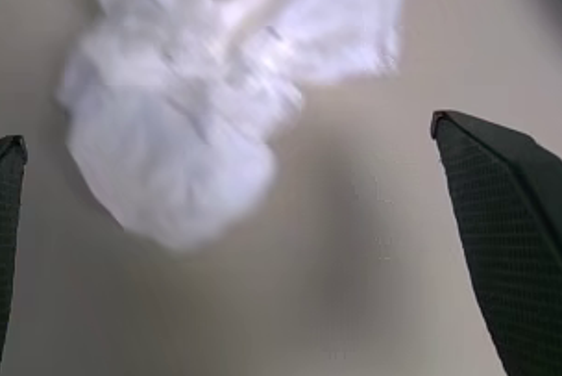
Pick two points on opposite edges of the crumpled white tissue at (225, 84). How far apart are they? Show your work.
Real size ≈ 6.9 cm
Endpoints: (57, 89), (346, 81)
Size in the image = sqrt((346 - 57)^2 + (89 - 81)^2) = 289 px
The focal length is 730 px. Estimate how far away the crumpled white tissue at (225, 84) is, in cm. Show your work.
Distance = focal length * real size / size in the image = 730 * 6.9 / 289 = 17.4 cm
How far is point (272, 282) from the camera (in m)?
0.154
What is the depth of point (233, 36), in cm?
16.6
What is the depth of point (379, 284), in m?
0.153
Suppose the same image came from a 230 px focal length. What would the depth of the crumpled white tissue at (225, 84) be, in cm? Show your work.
Distance = focal length * real size / size in the image = 230 * 6.9 / 289 = 5.5 cm
